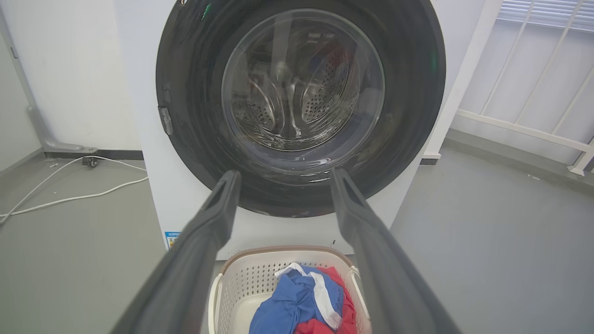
farther of pixel 460,310 and the door near 195,69: pixel 460,310
range to pixel 490,76: 58.7 inches
pixel 44,84 vs pixel 162,57 nearer: pixel 162,57
point-to-point distance pixel 308,178–the door near 195,69: 11.5 inches
pixel 278,82 distance from viewpoint: 17.4 inches
Euclidean distance pixel 162,57 to pixel 490,76: 77.7 inches
pixel 473,301 z-depth: 24.3 inches
depth of pixel 308,178: 19.1 inches
